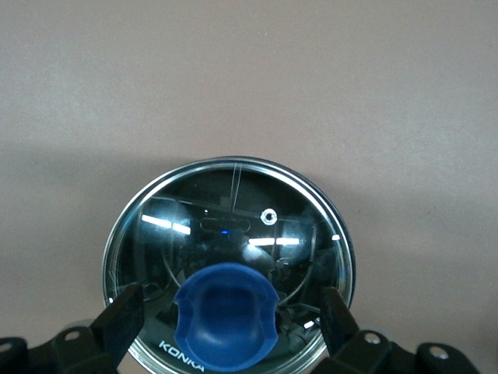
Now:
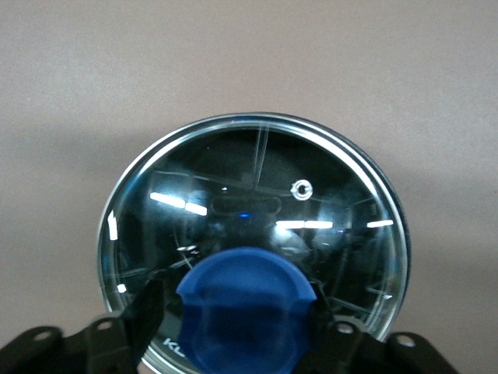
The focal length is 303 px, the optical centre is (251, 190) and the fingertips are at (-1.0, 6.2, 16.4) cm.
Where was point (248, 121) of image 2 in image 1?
[226, 164]
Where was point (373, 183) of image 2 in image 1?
[325, 210]
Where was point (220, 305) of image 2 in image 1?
[206, 308]
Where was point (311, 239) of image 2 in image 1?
[277, 254]
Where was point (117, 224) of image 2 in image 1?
[119, 247]
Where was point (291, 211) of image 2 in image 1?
[261, 230]
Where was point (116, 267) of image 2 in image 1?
[117, 282]
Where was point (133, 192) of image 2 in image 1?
[133, 219]
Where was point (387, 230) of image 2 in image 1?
[336, 246]
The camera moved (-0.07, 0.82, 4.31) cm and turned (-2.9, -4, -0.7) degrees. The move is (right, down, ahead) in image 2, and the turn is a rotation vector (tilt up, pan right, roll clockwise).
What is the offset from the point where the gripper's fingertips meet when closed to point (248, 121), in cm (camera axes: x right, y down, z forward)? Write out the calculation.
Match in image 1: (226, 164)
Lens distortion: small
Corrected for the turn = (226, 164) rotated by (2.9, 4, 0.7) degrees = (248, 148)
Shift in y = 148 - 121 = 27 px
Pixels from centre = 148 - 190 = -42 px
Depth = (focal length · move down - pixels from centre · move ahead) / shift = (303 · 0.82 - (-42) · 4.31) / 27 = (248.46 - (-181.02)) / 27 = 429.48 / 27 = 15.9 cm
Right of the camera = (x - centre x) · depth / focal length = (248 - 251) · 15.9 / 303 = -0.2 cm
Down from the camera = (y - centre y) · depth / focal length = (121 - 190) · 15.9 / 303 = -3.6 cm
From the fingertips = (right, down, depth) - fingertips = (-0.2, -3.6, 15.9) - (-1.0, 6.2, 16.4) = (0.8, -9.8, -0.5) cm
Would closing now pinch that exact spot? no
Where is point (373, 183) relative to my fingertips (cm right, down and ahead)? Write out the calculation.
Match in image 1: (325, 210)
Lens distortion: small
Corrected for the turn = (325, 210) rotated by (2.9, 4, 0.7) degrees = (347, 196)
Shift in x = 347 - 373 = -26 px
Pixels from centre = 347 - 251 = 96 px
Depth = (focal length · move right - pixels from centre · move ahead) / shift = (303 · (-0.07) - 96 · 4.31) / (-26) = (-21.21 - 413.76) / (-26) = -434.97 / (-26) = 16.7 cm
Right of the camera = (x - centre x) · depth / focal length = (373 - 251) · 16.7 / 303 = 6.7 cm
Down from the camera = (y - centre y) · depth / focal length = (183 - 190) · 16.7 / 303 = -0.4 cm
From the fingertips = (right, down, depth) - fingertips = (6.7, -0.4, 16.7) - (-1.0, 6.2, 16.4) = (7.7, -6.6, 0.3) cm
Would closing now pinch that exact spot? no
